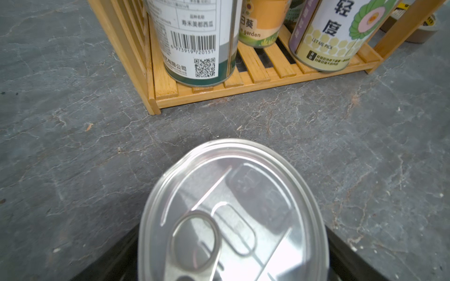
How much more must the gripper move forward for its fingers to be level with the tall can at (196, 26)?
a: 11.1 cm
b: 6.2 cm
b
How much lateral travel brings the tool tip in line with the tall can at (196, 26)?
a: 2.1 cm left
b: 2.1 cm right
a
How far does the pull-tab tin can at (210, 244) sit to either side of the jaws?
0.7 cm left
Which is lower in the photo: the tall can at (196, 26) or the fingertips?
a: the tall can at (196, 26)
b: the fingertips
b
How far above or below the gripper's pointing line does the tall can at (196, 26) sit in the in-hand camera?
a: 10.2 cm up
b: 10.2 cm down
a
